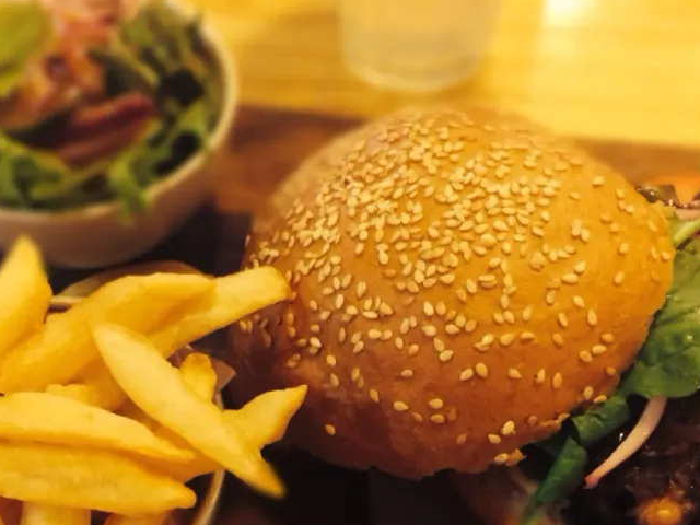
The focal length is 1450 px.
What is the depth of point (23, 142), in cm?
43.7
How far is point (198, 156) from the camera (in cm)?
44.8
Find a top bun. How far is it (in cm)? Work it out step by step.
Position in the image: (448, 291)
Edge pixels: (232, 357), (665, 222)
Size in pixels = sqrt((665 - 232)**2 + (357 - 222)**2) = 454 px
True size ~ 11.6 cm
Distance from the camera = focal length * true size / size in pixels = 1450 * 11.6 / 454 = 37.0 cm
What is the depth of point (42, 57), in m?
0.442
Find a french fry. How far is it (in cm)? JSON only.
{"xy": [16, 477], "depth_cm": 31.5}
